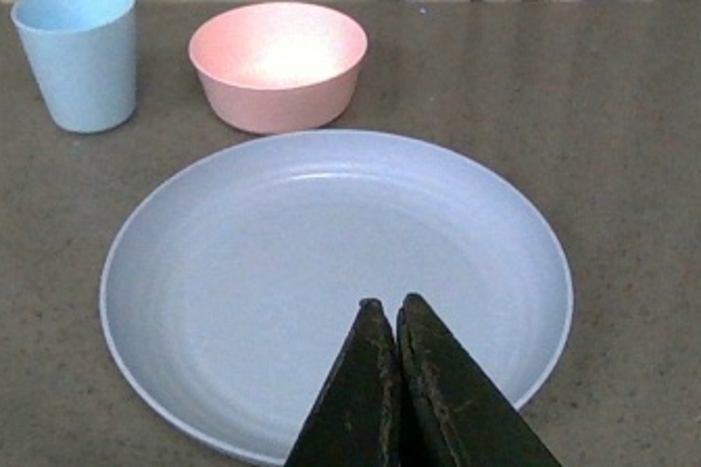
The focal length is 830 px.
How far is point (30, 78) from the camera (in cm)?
60.5
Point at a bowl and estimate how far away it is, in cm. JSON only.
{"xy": [274, 61], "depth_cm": 60.6}
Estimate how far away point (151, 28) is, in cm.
67.1
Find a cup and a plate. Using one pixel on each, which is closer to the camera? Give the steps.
Cup: pixel (94, 80), depth ≈ 52.0 cm
Plate: pixel (243, 267), depth ≈ 42.5 cm
Depths: 42.5 < 52.0
Closer: plate
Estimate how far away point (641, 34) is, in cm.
65.8
